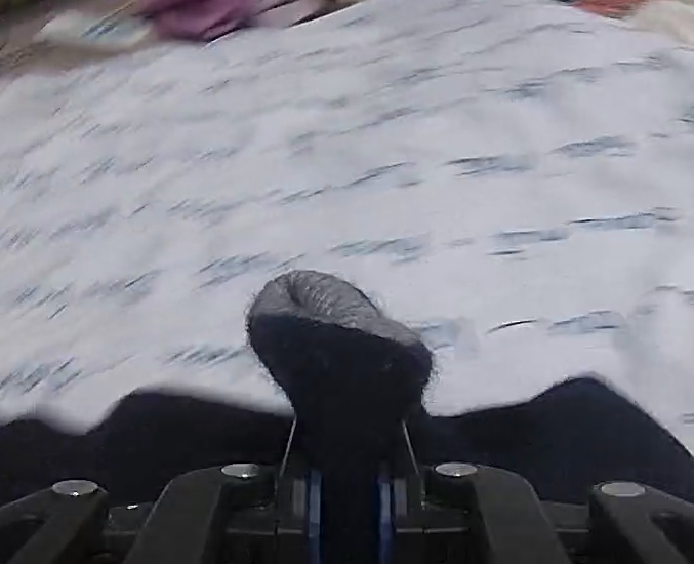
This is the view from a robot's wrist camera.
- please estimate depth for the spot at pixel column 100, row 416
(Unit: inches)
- Roughly 10.3 inches.
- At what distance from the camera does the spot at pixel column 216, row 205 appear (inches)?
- It's 15.5 inches away.
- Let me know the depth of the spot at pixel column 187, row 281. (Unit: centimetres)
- 33.5 centimetres from the camera.
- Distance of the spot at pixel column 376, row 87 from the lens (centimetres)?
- I'd say 50.5 centimetres.
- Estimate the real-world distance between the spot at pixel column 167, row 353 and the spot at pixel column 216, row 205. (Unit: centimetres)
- Looks like 12.3 centimetres.
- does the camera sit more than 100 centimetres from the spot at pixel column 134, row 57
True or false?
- false
